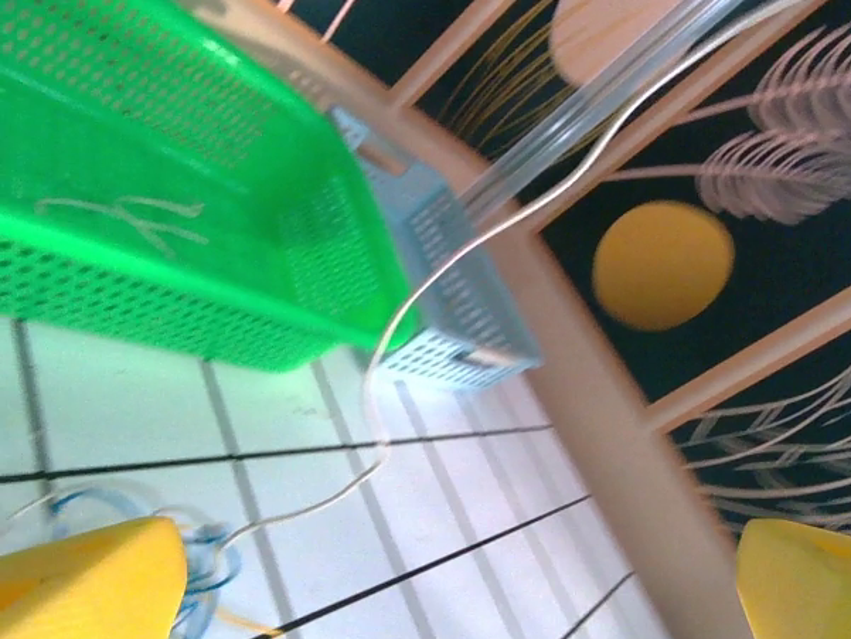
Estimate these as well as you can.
Q: What's the forward offset of the green basket at column 170, row 213 from the fingertips along the tool axis in cm? Use a full sentence.
A: The approach-axis offset between the TCP and the green basket at column 170, row 213 is 33.4 centimeters.
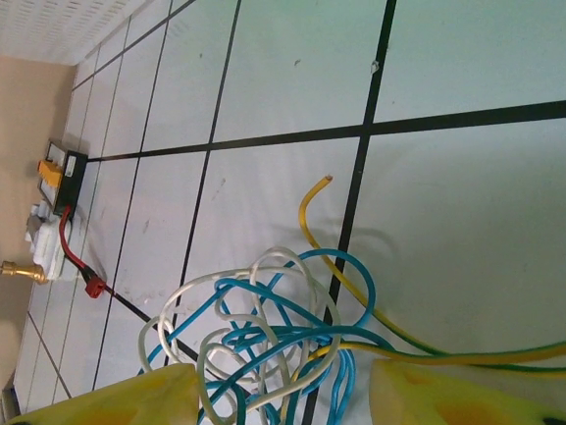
Q: What's the forward offset of the red-tipped lead at column 77, row 263 from the fingertips along the tool axis in cm? Use a full sentence.
A: The approach-axis offset between the TCP and the red-tipped lead at column 77, row 263 is 20.4 centimeters.
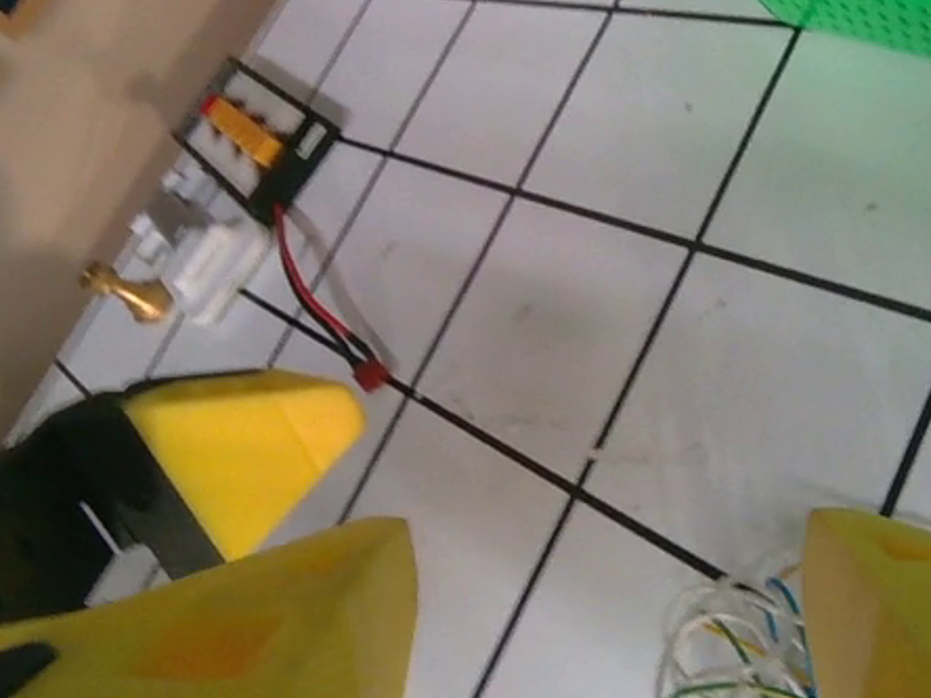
Q: What's the forward offset of the red-tipped lead at column 363, row 372 from the fingertips along the tool axis in cm? Use a full sentence.
A: The approach-axis offset between the TCP and the red-tipped lead at column 363, row 372 is 23.5 centimeters.
